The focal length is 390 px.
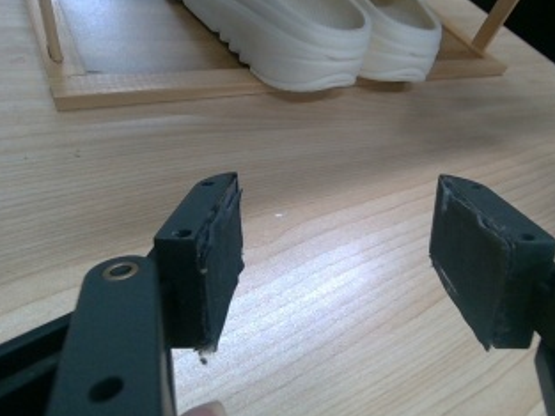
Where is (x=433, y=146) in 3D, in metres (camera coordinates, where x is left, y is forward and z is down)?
(-0.128, 0.304, -0.051)

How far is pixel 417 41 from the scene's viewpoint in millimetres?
293

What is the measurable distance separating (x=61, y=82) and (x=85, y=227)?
103 mm

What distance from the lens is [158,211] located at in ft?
0.664

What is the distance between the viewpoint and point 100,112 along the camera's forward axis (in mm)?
239

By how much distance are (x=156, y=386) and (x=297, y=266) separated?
0.151 meters

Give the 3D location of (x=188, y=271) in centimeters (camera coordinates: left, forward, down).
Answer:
(1.8, 7.9, 1.3)

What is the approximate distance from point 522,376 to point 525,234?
0.160 m

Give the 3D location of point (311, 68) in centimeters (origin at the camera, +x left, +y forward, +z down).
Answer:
(-2.3, 26.0, -9.5)

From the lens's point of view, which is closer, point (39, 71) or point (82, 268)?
point (82, 268)

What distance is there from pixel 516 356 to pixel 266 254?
14.5cm

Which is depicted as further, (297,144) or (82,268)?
(297,144)

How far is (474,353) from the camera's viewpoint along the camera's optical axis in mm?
190

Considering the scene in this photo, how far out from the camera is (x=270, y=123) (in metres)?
0.271

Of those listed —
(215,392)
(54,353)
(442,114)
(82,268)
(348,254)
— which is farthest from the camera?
(442,114)

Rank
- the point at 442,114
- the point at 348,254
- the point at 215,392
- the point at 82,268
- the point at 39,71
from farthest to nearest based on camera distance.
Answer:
1. the point at 442,114
2. the point at 39,71
3. the point at 348,254
4. the point at 82,268
5. the point at 215,392

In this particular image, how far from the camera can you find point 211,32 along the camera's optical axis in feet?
1.060

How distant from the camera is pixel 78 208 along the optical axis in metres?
0.194

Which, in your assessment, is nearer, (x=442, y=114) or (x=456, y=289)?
(x=456, y=289)

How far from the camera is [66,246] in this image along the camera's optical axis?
0.180m

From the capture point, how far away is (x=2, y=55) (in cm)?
25.0

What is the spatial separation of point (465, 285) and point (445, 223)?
18 millimetres

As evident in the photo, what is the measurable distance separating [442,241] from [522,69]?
1.637 feet
